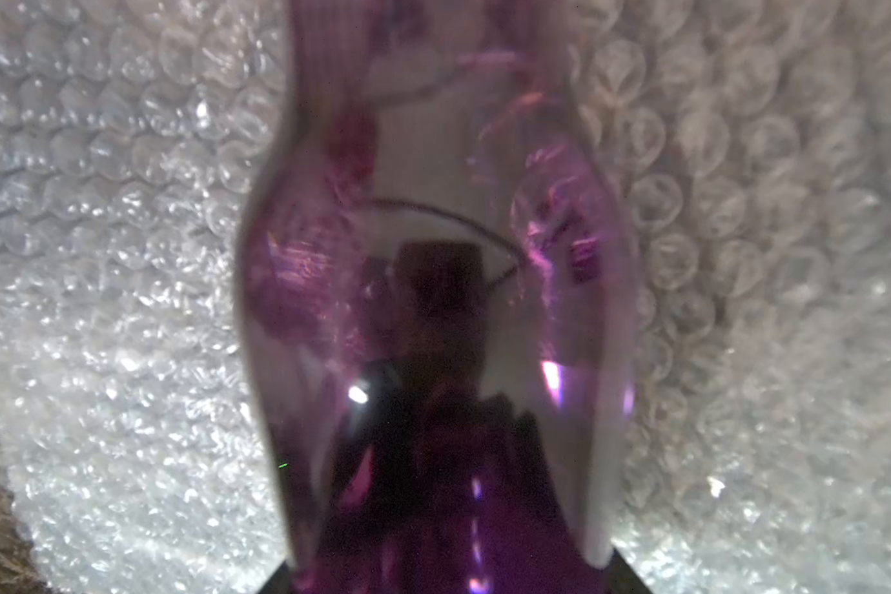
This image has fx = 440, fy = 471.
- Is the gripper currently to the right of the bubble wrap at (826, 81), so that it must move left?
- no
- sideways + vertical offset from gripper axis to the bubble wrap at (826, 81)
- It's 5.9 centimetres right and 8.8 centimetres up.
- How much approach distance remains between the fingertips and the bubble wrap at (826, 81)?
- 1.6 centimetres more.
